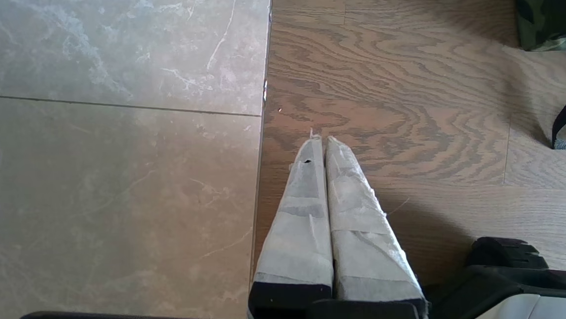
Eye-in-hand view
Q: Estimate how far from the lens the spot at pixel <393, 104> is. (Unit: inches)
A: 21.8 inches.
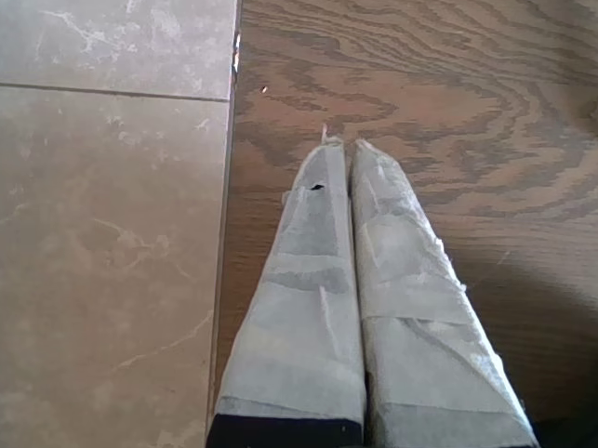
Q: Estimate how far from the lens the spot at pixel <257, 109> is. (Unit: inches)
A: 22.0 inches.
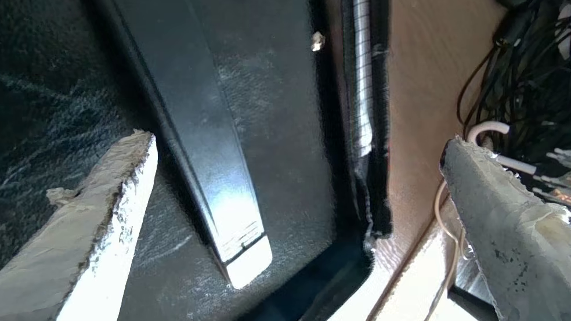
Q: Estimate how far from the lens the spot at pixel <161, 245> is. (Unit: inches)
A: 12.5 inches.
